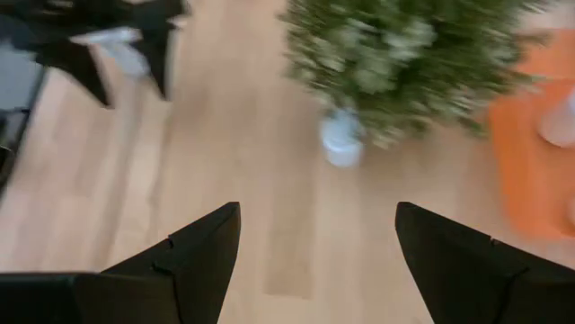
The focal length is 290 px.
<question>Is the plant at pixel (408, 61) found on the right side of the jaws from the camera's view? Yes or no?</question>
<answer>Yes</answer>
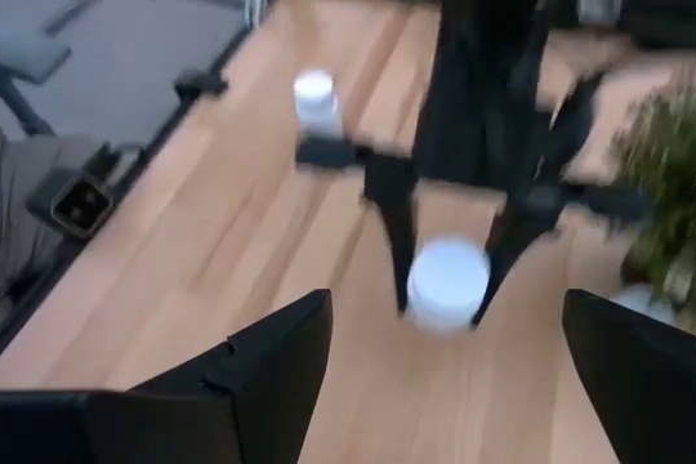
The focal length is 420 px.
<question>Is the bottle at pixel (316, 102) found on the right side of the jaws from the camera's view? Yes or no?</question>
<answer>No</answer>
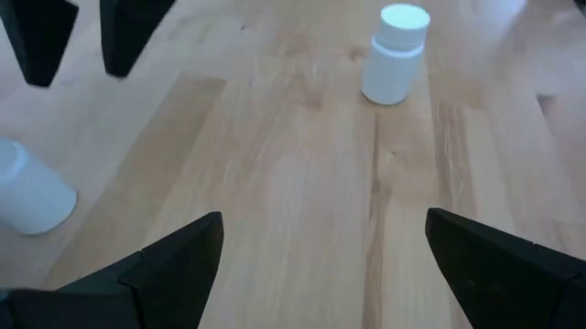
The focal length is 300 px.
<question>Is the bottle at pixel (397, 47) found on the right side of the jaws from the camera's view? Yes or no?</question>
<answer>Yes</answer>
